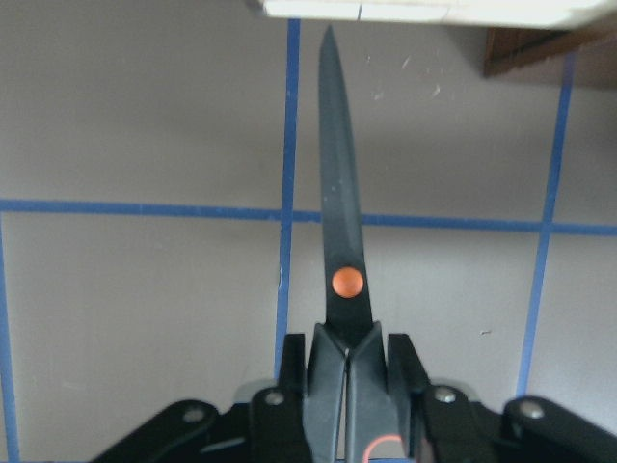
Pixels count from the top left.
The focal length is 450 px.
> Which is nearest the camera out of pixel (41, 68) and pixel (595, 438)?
Pixel (595, 438)
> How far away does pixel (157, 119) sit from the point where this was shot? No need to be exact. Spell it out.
Thirty-six centimetres
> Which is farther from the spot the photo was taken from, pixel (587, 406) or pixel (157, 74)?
Pixel (587, 406)
